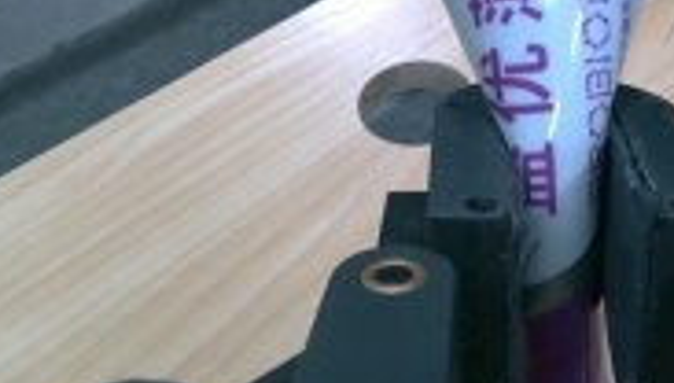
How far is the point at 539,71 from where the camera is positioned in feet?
0.272

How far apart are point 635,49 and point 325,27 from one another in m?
0.142

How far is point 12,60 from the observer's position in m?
1.354

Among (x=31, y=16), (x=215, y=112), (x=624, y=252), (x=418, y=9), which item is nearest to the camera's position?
(x=624, y=252)

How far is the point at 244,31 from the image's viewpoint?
4.391 feet

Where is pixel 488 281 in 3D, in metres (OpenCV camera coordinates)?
(0.015, 0.009, 0.078)

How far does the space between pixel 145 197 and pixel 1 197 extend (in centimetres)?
5.7

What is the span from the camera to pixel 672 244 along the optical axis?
0.242 ft

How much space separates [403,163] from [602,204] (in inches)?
8.73

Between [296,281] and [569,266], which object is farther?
[296,281]

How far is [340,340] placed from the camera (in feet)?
0.214

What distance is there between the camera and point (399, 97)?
33.7 cm

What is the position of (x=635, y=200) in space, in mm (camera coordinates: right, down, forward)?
(31, 1, 79)

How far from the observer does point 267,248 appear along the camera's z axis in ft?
0.982

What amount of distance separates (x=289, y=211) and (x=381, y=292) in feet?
0.782

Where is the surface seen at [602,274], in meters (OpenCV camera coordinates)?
(0.032, 0.010, 0.095)

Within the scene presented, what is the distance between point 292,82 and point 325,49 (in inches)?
0.95

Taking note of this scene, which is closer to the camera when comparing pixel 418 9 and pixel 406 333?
pixel 406 333

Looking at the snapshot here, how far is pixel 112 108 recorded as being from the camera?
1269mm

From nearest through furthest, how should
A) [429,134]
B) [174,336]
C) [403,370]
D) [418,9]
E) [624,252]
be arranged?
[403,370] < [624,252] < [174,336] < [429,134] < [418,9]

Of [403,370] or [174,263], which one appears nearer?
[403,370]

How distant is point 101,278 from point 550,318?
0.235 meters

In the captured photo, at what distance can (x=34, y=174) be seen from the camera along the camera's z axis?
339 mm
